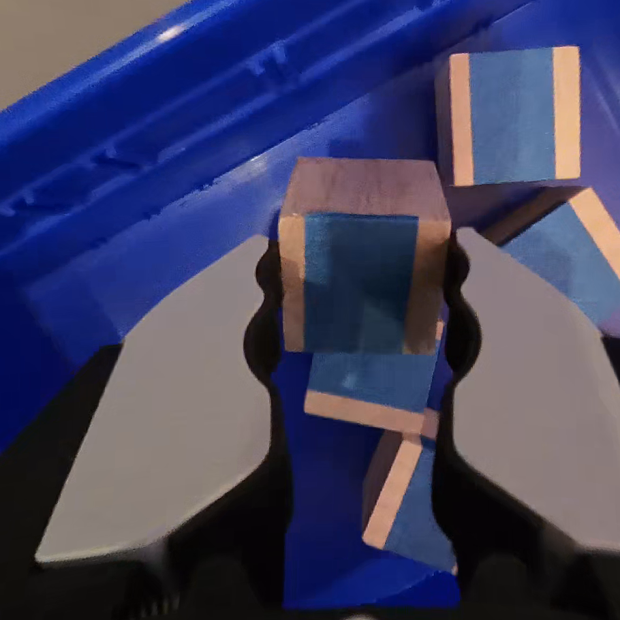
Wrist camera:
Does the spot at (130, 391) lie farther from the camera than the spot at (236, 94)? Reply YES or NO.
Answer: NO.
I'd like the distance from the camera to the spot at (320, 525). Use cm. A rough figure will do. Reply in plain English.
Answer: Around 23 cm.
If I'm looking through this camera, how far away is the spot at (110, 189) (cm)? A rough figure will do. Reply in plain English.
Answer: About 16 cm from the camera.
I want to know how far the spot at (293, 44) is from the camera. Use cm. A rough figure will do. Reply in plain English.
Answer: Estimated at 13 cm.
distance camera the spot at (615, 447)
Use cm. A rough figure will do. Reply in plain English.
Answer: The spot at (615, 447) sits about 7 cm away.
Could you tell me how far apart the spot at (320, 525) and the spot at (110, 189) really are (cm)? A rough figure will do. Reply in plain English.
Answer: Roughly 16 cm in a straight line.
